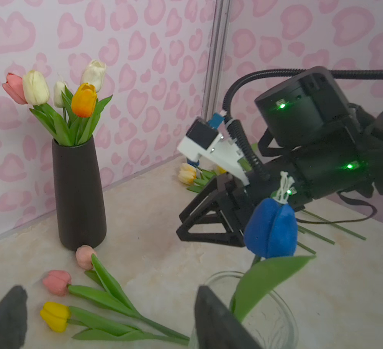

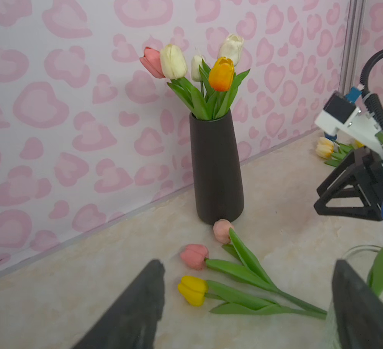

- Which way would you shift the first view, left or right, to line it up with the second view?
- right
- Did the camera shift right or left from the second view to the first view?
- right
